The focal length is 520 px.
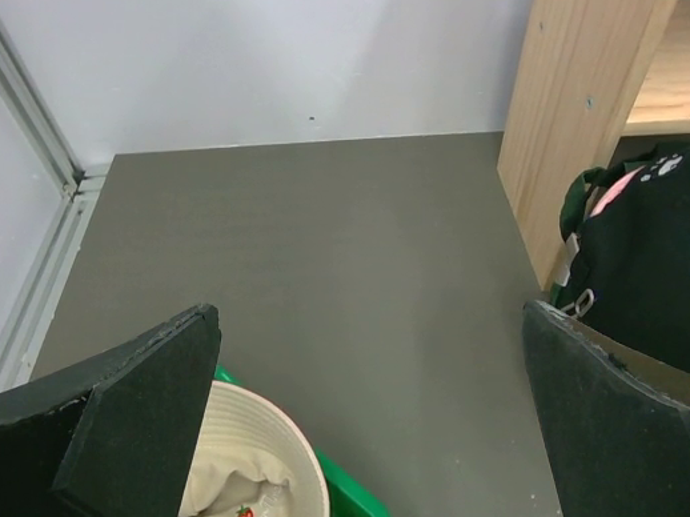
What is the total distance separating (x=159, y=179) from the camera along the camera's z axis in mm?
684

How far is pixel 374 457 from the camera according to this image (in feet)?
1.45

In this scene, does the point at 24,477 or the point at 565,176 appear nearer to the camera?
the point at 24,477

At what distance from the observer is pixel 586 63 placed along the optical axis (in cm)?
40.6

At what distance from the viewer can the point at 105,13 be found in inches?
22.99

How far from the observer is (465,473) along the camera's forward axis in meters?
0.43

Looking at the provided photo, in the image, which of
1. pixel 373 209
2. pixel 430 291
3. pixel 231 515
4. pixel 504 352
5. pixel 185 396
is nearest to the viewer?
pixel 185 396

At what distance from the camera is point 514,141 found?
1.954ft

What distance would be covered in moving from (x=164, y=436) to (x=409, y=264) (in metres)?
0.47

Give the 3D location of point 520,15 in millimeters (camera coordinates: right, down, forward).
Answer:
(206, -285, 593)

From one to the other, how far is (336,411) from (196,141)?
1.415 ft

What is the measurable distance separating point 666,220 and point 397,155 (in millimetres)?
442

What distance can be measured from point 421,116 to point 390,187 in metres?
0.12

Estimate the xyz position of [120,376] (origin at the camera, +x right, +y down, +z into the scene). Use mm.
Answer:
(-40, 21, 94)

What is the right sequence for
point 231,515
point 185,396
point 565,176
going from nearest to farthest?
point 185,396, point 231,515, point 565,176

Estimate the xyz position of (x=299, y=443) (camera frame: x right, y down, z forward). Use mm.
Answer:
(-32, 129, 368)

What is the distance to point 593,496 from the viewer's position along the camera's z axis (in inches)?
3.92

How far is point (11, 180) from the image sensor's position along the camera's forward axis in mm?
627

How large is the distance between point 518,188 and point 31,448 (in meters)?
0.58

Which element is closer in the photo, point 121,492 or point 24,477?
point 24,477

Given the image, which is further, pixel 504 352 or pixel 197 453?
pixel 504 352

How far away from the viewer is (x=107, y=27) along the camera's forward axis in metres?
0.59

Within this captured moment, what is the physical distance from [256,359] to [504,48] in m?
0.47
